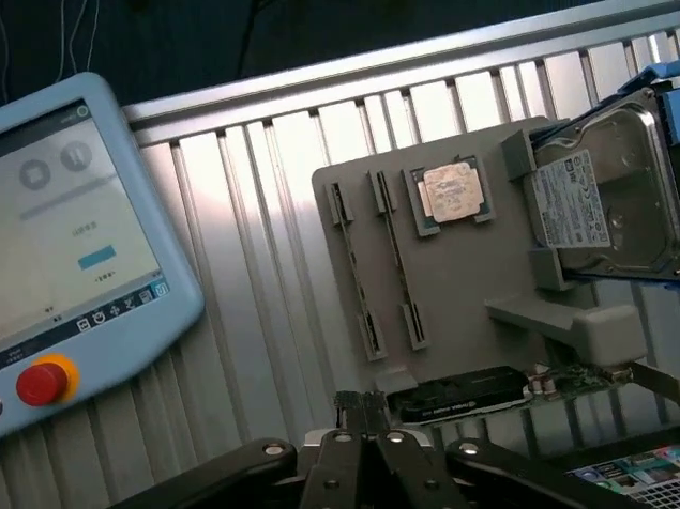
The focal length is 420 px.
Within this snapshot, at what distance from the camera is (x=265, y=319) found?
1.157ft

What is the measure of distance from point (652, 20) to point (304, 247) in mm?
363

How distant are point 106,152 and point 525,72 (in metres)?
0.352

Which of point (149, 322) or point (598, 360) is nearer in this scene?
point (598, 360)

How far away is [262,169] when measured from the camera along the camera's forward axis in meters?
0.356

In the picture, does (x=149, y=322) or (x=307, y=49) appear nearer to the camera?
(x=149, y=322)

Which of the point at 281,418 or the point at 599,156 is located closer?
the point at 599,156

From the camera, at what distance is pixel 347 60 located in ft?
1.185

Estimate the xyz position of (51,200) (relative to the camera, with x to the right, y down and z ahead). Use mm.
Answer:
(-222, -42, 321)

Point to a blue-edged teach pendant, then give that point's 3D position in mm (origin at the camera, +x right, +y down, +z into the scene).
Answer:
(84, 232), at (-196, -17, 320)

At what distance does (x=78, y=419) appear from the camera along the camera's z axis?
13.66 inches

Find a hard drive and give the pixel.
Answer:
(602, 201)

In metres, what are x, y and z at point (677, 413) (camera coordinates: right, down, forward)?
(0.296, 0.140, 0.366)

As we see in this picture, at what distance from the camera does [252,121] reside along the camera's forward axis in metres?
0.360

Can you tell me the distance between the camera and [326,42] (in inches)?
46.92

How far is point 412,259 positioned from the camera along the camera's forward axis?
13.83 inches

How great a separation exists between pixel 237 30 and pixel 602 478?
4.223ft

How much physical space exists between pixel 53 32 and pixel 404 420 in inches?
58.92

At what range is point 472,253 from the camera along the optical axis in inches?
13.90

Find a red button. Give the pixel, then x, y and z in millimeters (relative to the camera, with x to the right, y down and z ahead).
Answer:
(46,381), at (-206, 89, 290)
